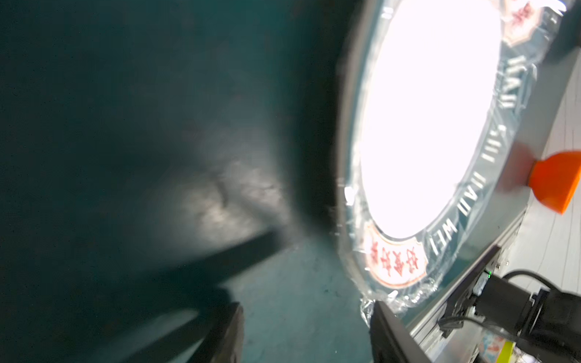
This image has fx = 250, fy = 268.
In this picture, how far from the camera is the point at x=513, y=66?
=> ~17.6 centimetres
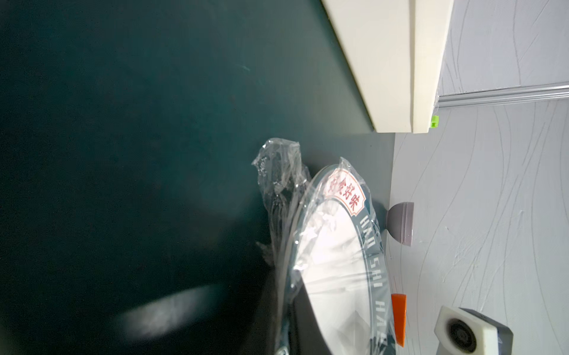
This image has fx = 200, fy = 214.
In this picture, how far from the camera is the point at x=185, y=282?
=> ~6.5 centimetres
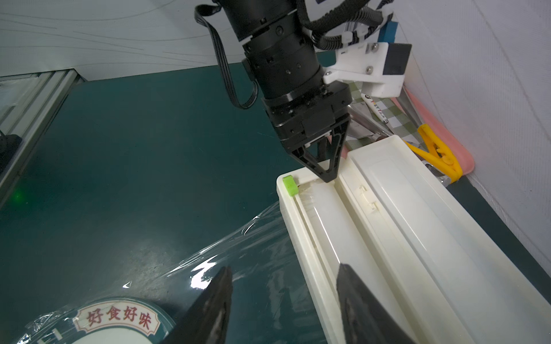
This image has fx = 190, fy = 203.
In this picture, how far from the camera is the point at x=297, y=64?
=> ~14.9 centimetres
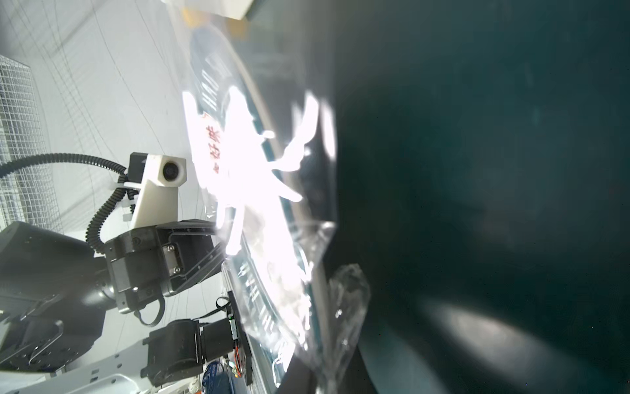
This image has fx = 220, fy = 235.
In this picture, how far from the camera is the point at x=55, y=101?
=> ~51.4 centimetres
